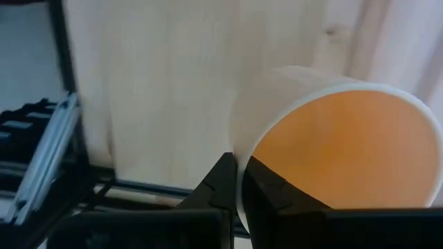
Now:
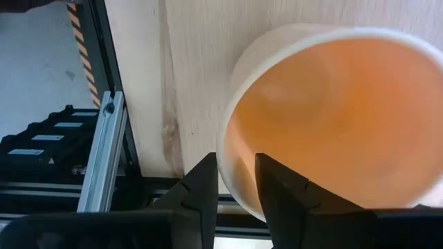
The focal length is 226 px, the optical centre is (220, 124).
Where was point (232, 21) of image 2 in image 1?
[160, 51]
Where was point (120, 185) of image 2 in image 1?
[68, 169]
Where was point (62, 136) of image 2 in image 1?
[31, 124]
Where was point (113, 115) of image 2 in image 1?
[66, 111]
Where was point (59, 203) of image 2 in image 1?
[15, 180]
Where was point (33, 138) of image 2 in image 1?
[4, 123]
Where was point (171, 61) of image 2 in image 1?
[115, 74]
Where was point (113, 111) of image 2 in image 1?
[67, 108]
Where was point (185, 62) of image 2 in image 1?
[126, 77]
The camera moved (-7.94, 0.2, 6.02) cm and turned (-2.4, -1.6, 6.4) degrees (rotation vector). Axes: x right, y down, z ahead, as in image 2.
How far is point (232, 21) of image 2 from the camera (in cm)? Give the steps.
Match in image 1: (160, 51)
Lens distortion: small
Corrected for the turn = (160, 51) rotated by (2.4, 1.6, -6.4) degrees = (158, 48)
Parallax in x = 158 − 232 = -74 px
Pixels from centre = 158 − 220 = -62 px
Depth = (focal length × move right − pixels from centre × move ahead) / parallax = (226 × (-7.94) − (-62) × 6.02) / (-74) = (-1794.44 − (-373.24)) / (-74) = -1421.2 / (-74) = 19.2 cm
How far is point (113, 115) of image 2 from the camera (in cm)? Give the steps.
Match in image 1: (66, 111)
Lens distortion: small
Corrected for the turn = (66, 111) rotated by (2.4, 1.6, -6.4) degrees = (74, 118)
Parallax in x = 74 − 113 = -39 px
Pixels from centre = 74 − 220 = -146 px
Depth = (focal length × move right − pixels from centre × move ahead) / parallax = (226 × (-7.94) − (-146) × 6.02) / (-39) = (-1794.44 − (-878.92)) / (-39) = -915.52 / (-39) = 23.5 cm
